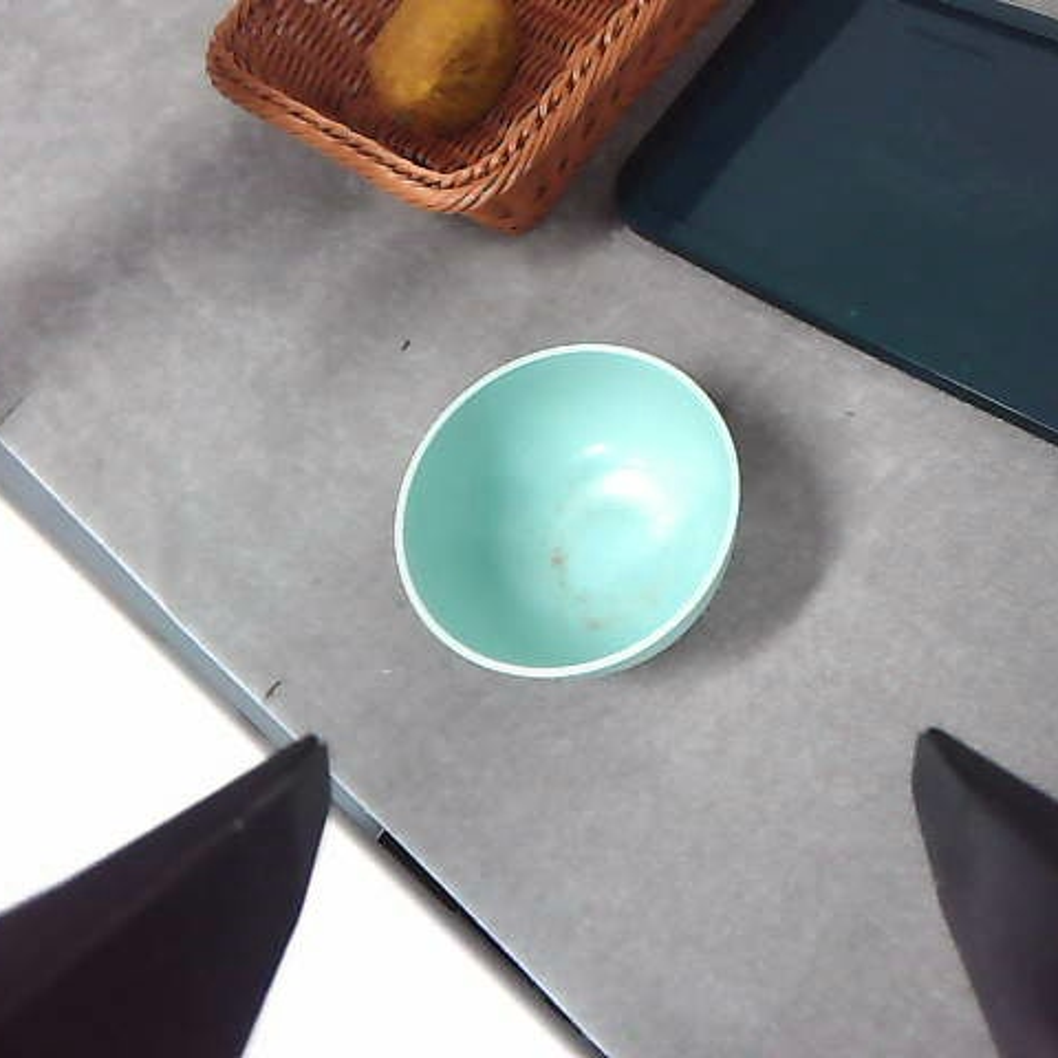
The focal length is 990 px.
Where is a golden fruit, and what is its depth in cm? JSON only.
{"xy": [444, 60], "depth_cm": 42.6}
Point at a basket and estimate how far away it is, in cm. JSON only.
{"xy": [538, 131], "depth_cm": 38.5}
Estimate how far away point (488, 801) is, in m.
0.36
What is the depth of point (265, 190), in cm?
49.9
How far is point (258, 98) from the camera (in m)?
0.43
